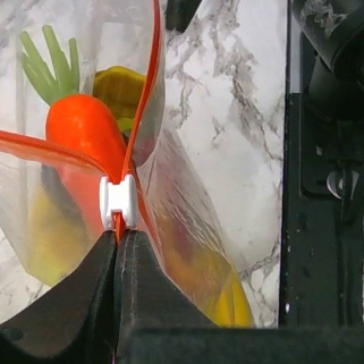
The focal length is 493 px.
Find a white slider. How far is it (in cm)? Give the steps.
Pixel: (117, 200)
Opposite edges: (100, 203), (137, 200)
Apparent span = sqrt((137 - 100)^2 + (203 - 200)^2) = 37 px
Physical span: about 1.0 cm
Depth = focal length * physical span / apparent span = 493 * 1.0 / 37 = 13.3 cm
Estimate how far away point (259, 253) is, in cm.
39.5
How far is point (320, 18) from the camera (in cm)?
34.9
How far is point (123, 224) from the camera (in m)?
0.14
